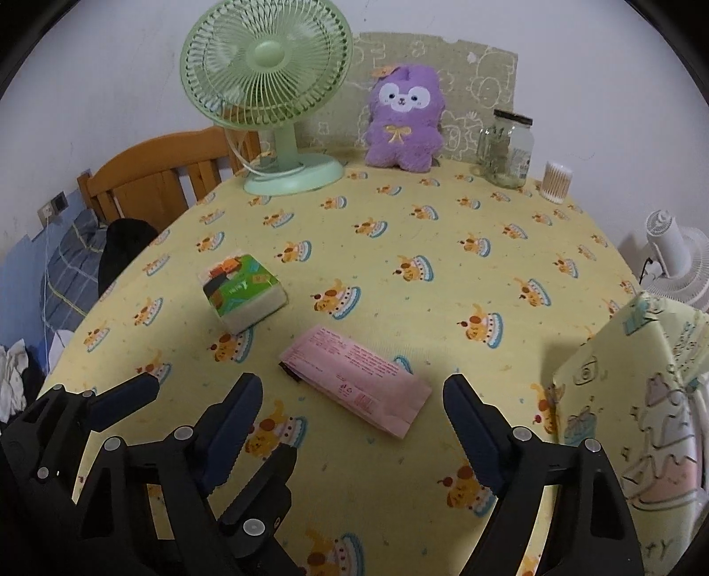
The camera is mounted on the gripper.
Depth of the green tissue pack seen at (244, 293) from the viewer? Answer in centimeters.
The depth of the green tissue pack seen at (244, 293) is 19.1 cm.
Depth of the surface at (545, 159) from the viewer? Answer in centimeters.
The depth of the surface at (545, 159) is 42.3 cm.
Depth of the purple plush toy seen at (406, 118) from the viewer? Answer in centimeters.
The depth of the purple plush toy seen at (406, 118) is 37.3 cm.
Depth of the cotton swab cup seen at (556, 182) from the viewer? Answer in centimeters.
The depth of the cotton swab cup seen at (556, 182) is 35.6 cm.
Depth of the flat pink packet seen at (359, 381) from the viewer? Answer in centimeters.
The depth of the flat pink packet seen at (359, 381) is 15.7 cm.
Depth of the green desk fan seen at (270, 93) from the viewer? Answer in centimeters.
The depth of the green desk fan seen at (270, 93) is 24.5 cm.
